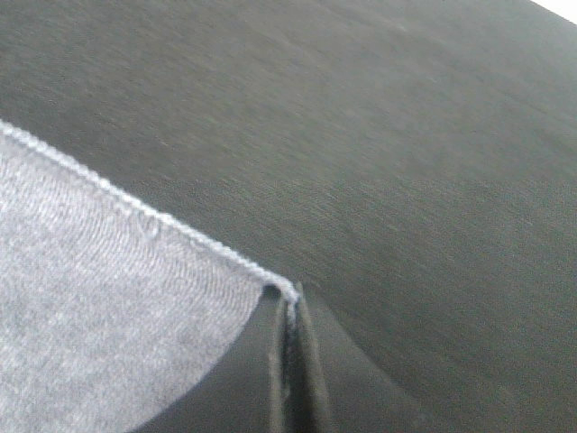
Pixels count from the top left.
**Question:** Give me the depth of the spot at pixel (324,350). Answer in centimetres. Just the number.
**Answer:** 8.4

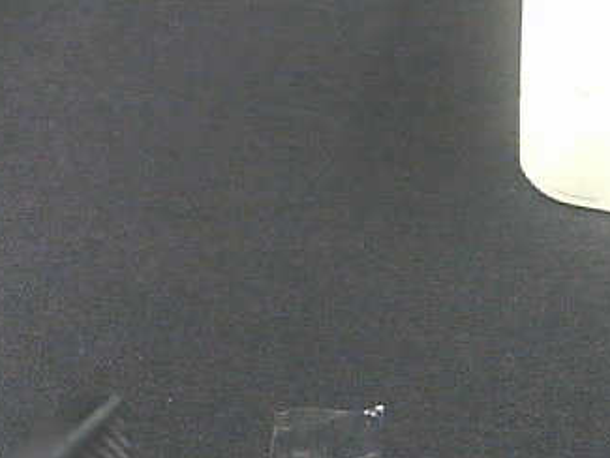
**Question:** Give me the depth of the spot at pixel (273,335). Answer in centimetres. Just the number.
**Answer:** 40.9

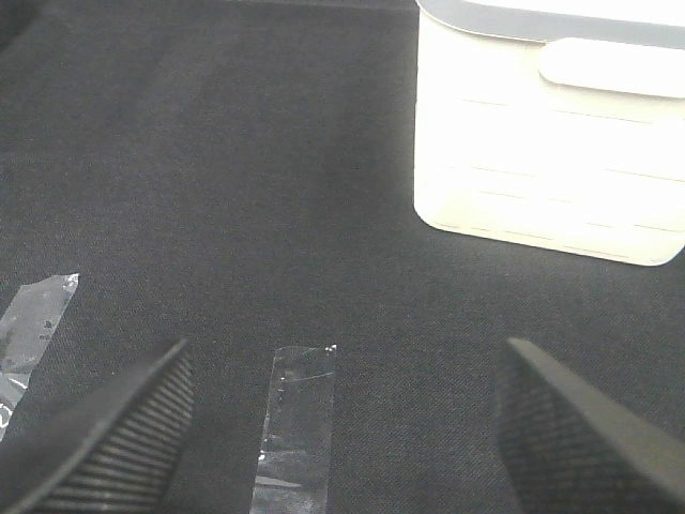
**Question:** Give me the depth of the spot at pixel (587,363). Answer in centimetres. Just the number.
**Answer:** 37.7

